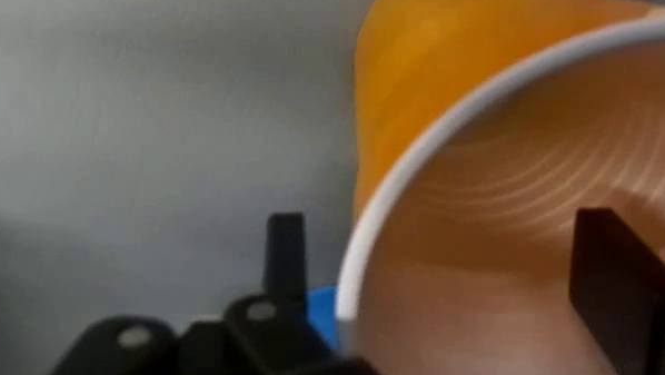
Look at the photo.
**Depth to point (x=237, y=187), please.**
The depth of point (x=237, y=187) is 0.249 metres.

**What's the camera's distance to point (x=632, y=269)?**
Relative to the camera, point (x=632, y=269) sits at a depth of 0.138 metres.

**Need the closer of point (x=262, y=101) and point (x=1, y=374) to the camera.**
Of point (x=262, y=101) and point (x=1, y=374), the one in front from the camera's view is point (x=262, y=101).

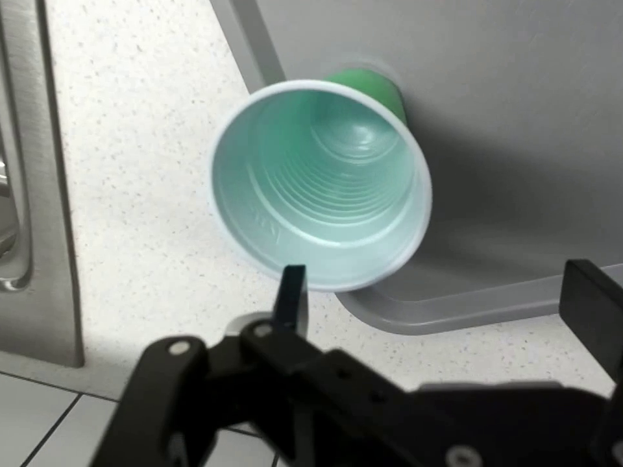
**Depth to point (x=470, y=329), please.**
The depth of point (x=470, y=329) is 0.357 metres.

**What's the camera's distance to point (x=545, y=418)?**
Relative to the camera, point (x=545, y=418) sits at a depth of 0.083 metres.

**Need the closer of point (x=376, y=81) and point (x=62, y=130) to the camera.**
Of point (x=376, y=81) and point (x=62, y=130), the one in front from the camera's view is point (x=376, y=81).

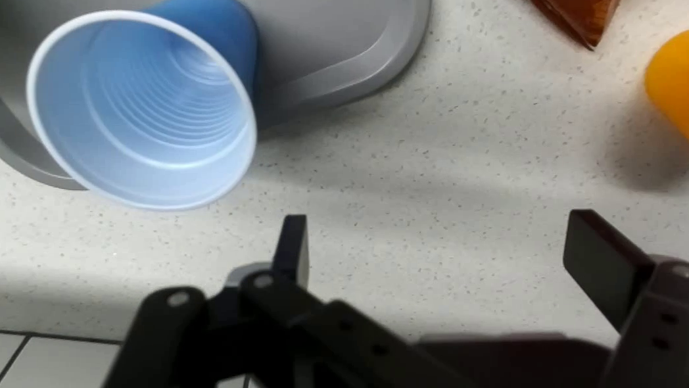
**Depth to point (x=595, y=191), please.**
The depth of point (x=595, y=191) is 0.366 metres.

**What's the camera's distance to point (x=244, y=188)?**
Relative to the camera, point (x=244, y=188) sits at a depth of 0.363 metres.

**Need the closer of point (x=657, y=174) and point (x=291, y=68) to the camera.**
Of point (x=657, y=174) and point (x=291, y=68), the one in front from the camera's view is point (x=291, y=68).

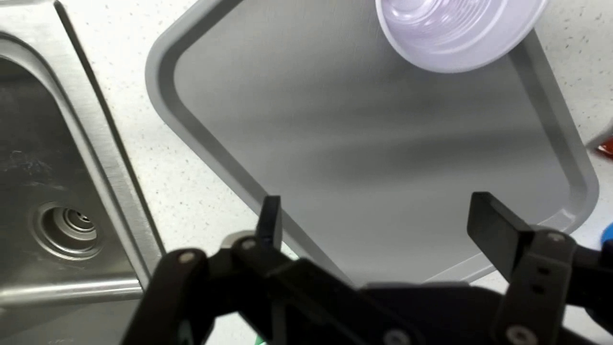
**Depth to point (x=578, y=48), please.**
The depth of point (x=578, y=48) is 0.312 metres.

**What's the camera's distance to point (x=467, y=245)?**
Relative to the camera, point (x=467, y=245) sits at a depth of 0.412 metres.

**Need the closer of point (x=295, y=301) and point (x=226, y=30) to the camera.**
Of point (x=295, y=301) and point (x=226, y=30), the one in front from the camera's view is point (x=295, y=301).

